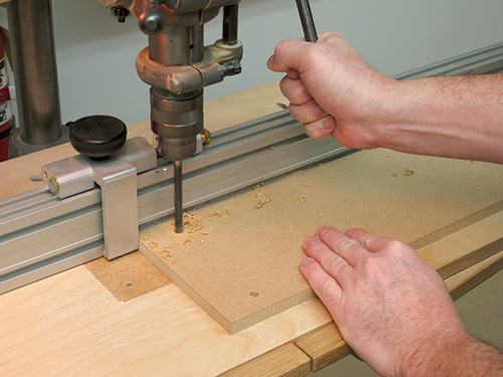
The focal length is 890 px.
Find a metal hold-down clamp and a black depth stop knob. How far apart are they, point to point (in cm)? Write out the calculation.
Metal hold-down clamp: pixel (107, 174), depth ≈ 65.9 cm
Black depth stop knob: pixel (98, 136), depth ≈ 65.8 cm
Offset across the image ≈ 2.9 cm
Depth offset = 65.9 - 65.8 = 0.1 cm
Straight-line distance = sqrt(offset across the image^2 + depth offset^2) = sqrt(2.9^2 + 0.1^2) = 2.9 cm
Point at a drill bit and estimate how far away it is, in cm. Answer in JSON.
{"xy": [178, 196], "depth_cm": 70.2}
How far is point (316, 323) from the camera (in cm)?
64.9
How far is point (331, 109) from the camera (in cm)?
72.1
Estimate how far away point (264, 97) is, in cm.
91.6
